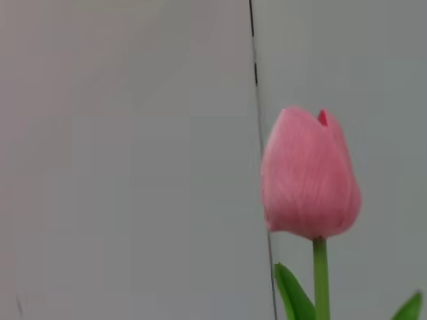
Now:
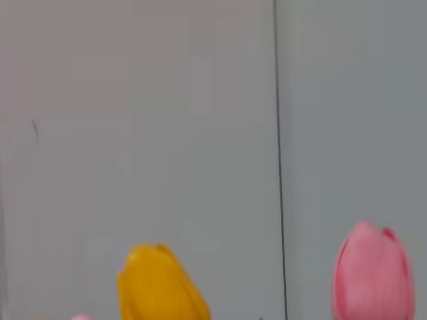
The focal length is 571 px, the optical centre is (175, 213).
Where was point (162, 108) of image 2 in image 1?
[153, 279]
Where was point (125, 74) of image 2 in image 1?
[116, 247]
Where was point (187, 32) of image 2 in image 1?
[179, 203]
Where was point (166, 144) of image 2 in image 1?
[157, 316]
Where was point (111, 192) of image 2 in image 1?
out of view
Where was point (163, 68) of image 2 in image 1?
[154, 239]
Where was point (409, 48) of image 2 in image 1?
[399, 235]
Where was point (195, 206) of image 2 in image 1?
out of view
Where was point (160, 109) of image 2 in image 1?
[150, 280]
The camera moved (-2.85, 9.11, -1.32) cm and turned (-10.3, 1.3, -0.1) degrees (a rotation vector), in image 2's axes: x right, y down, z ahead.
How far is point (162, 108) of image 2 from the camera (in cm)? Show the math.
Match in image 1: (153, 279)
Lens distortion: small
With the camera's turn undone = (153, 279) rotated by (10.3, -1.3, 0.1) degrees = (140, 176)
Shift in y = 176 - 108 = 68 px
Pixels from centre = 176 - 213 = -37 px
Depth = (focal length · move down - pixels from centre · move ahead) / shift = (571 · 9.11 - (-37) · (-1.32)) / 68 = (5201.81 - 48.84) / 68 = 5152.97 / 68 = 75.8 cm
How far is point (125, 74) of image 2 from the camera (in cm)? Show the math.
Match in image 1: (116, 247)
Lens distortion: small
With the camera's turn undone = (116, 247) rotated by (10.3, -1.3, 0.1) degrees = (103, 144)
Shift in y = 144 - 74 = 70 px
Pixels from centre = 144 - 213 = -69 px
Depth = (focal length · move down - pixels from centre · move ahead) / shift = (571 · 9.11 - (-69) · (-1.32)) / 70 = (5201.81 - 91.08) / 70 = 5110.73 / 70 = 73.0 cm
